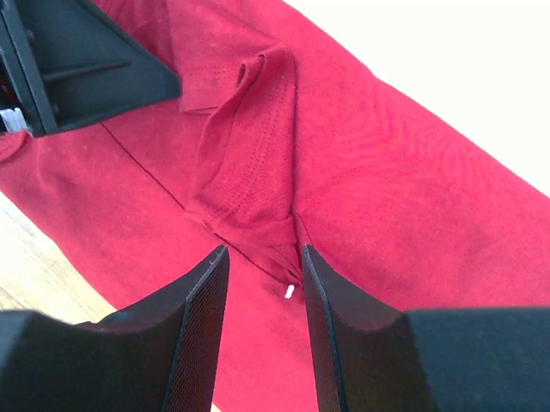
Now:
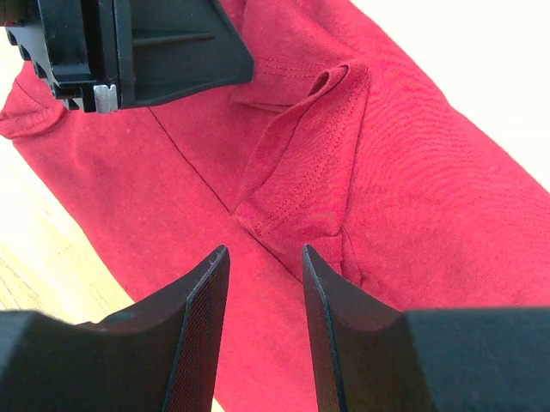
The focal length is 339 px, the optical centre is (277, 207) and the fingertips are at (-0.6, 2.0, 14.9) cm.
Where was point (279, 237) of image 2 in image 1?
[231, 228]
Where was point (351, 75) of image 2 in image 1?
[271, 62]
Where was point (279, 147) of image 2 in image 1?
[221, 143]
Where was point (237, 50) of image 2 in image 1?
[158, 70]
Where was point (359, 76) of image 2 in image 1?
[282, 63]
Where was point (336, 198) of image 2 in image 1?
[280, 183]
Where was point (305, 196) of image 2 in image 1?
[251, 185]
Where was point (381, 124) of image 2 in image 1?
[313, 106]
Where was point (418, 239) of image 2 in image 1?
[367, 213]
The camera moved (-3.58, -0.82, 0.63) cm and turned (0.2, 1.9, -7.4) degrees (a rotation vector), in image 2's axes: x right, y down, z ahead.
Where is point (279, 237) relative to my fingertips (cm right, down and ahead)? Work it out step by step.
Match in image 1: (231, 228)
Lens distortion: small
Without the rotation = (231, 228) rotated by (-0.2, -1.9, 7.4) degrees = (217, 222)
Parallax in x = 217 − 279 = -62 px
Pixels from centre = 217 − 277 = -60 px
Depth = (focal length × move right − pixels from centre × move ahead) ÷ parallax = (339 × (-3.58) − (-60) × 0.63) ÷ (-62) = (-1213.62 − (-37.8)) ÷ (-62) = -1175.82 ÷ (-62) = 19.0 cm
Right of the camera = (x − centre x) × depth ÷ focal length = (279 − 277) × 19.0 ÷ 339 = 0.1 cm
Down from the camera = (y − centre y) × depth ÷ focal length = (237 − 207) × 19.0 ÷ 339 = 1.7 cm
Offset = (right, down, depth) − fingertips = (0.1, 1.7, 19.0) − (-0.6, 2.0, 14.9) = (0.7, -0.3, 4.1) cm
Between the fingers? no
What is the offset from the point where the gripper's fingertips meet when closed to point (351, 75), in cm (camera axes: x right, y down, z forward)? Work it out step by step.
Match in image 1: (271, 62)
Lens distortion: small
Without the rotation = (271, 62) rotated by (-0.2, -1.9, 7.4) degrees = (278, 63)
Parallax in x = 278 − 351 = -73 px
Pixels from centre = 278 − 277 = 1 px
Depth = (focal length × move right − pixels from centre × move ahead) ÷ parallax = (339 × (-3.58) − 1 × 0.63) ÷ (-73) = (-1213.62 − 0.63) ÷ (-73) = -1214.25 ÷ (-73) = 16.6 cm
Right of the camera ≈ 3.7 cm
Down from the camera ≈ -6.6 cm
Offset = (right, down, depth) − fingertips = (3.7, -6.6, 16.6) − (-0.6, 2.0, 14.9) = (4.3, -8.6, 1.7) cm
Between the fingers? no
